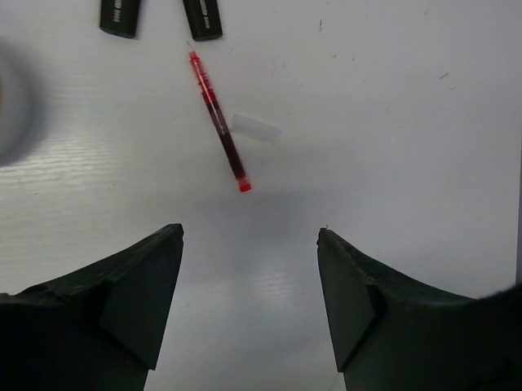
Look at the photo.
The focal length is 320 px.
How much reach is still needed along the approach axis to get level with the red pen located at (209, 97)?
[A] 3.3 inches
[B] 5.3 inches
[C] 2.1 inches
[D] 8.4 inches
[B] 5.3 inches

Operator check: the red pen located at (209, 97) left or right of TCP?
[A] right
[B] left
[B] left

